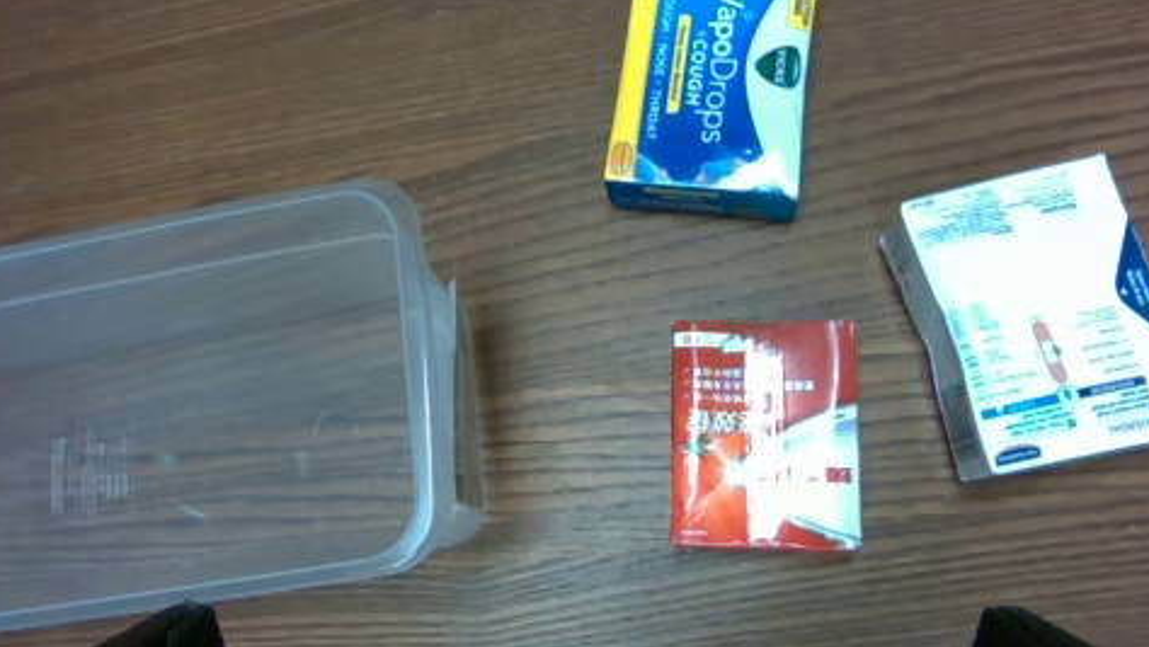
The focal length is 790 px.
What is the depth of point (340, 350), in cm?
36.2
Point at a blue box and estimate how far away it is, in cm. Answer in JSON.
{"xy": [713, 86], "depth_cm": 33.1}
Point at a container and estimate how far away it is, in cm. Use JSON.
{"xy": [199, 364], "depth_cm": 37.3}
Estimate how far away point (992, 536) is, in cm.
30.5
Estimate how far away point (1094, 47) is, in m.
0.342
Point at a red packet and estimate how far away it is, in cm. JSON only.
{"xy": [767, 420], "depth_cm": 29.8}
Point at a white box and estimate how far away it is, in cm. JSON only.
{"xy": [1062, 371], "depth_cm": 27.8}
